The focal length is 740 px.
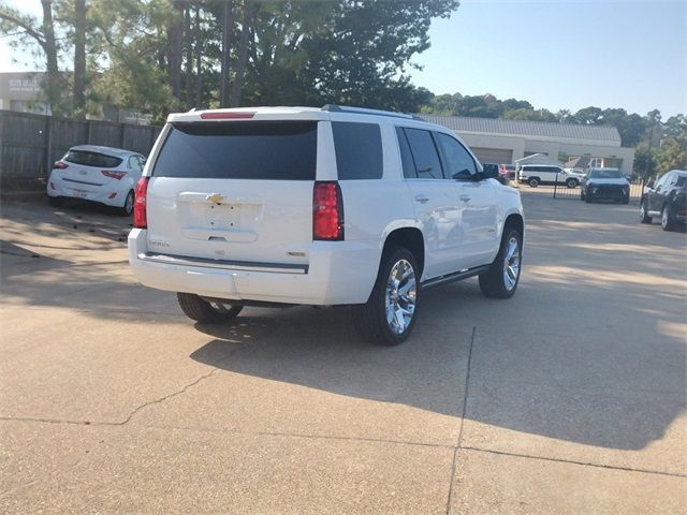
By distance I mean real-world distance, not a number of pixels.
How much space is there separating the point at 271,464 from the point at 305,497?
429 millimetres

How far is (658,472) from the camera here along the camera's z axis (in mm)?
4098

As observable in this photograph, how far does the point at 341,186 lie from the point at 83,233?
10286mm

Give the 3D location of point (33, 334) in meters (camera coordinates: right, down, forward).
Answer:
(-2.86, 0.71, 6.79)

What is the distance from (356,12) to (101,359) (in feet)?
98.9

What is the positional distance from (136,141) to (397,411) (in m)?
21.8

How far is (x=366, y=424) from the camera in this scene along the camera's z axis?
15.4ft

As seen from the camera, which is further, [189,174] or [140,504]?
[189,174]

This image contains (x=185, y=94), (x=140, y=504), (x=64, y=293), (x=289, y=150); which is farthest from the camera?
(x=185, y=94)

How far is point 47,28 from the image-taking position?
60.9ft

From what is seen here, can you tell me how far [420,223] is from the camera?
6688 millimetres

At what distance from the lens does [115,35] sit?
19188mm

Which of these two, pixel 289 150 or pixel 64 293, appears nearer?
pixel 289 150

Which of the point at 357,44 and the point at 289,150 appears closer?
the point at 289,150

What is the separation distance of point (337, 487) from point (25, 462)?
1783 mm

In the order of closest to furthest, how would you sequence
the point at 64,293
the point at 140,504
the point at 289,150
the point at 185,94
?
the point at 140,504 < the point at 289,150 < the point at 64,293 < the point at 185,94

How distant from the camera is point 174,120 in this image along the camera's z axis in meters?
6.37

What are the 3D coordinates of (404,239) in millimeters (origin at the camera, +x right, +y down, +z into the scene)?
(548, -160, 6645)

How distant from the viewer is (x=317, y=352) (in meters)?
6.36

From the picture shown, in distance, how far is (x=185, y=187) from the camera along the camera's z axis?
6.07 meters

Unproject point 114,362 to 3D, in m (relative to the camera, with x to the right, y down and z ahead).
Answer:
(-1.86, 0.85, 5.95)

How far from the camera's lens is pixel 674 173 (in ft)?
66.9

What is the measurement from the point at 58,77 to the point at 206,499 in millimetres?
18148
